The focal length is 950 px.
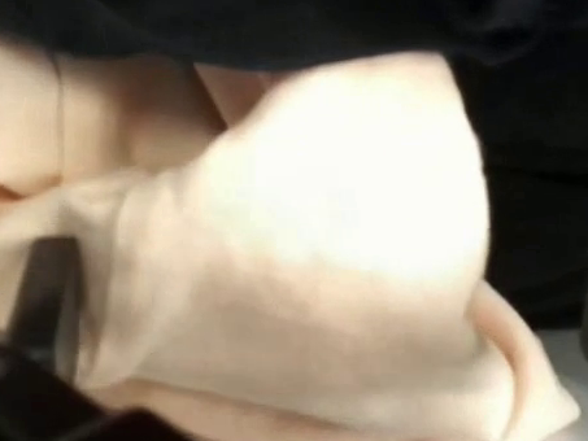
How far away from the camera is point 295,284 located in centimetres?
15.0

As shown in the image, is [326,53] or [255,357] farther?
[255,357]

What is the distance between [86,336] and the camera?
0.509ft

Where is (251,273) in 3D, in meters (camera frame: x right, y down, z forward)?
(-0.007, 0.008, 0.148)

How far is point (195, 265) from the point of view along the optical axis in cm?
14.7

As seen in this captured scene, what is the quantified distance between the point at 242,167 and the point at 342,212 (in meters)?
0.017

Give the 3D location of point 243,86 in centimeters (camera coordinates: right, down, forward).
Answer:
(-0.8, -2.1, 14.7)

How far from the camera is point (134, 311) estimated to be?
0.151 m

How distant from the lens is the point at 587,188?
0.188 m

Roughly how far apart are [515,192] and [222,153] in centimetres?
6.7

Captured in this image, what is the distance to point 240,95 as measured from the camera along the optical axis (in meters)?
0.148

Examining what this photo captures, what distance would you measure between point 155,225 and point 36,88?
33mm

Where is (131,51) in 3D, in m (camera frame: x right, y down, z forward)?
(-0.023, -0.024, 0.131)

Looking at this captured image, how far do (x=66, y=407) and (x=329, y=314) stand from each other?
57mm

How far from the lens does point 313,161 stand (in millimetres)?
146

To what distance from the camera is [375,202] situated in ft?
0.492

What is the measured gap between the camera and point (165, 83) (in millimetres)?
158

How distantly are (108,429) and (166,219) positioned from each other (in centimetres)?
5.4

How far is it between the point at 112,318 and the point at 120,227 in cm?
1.5
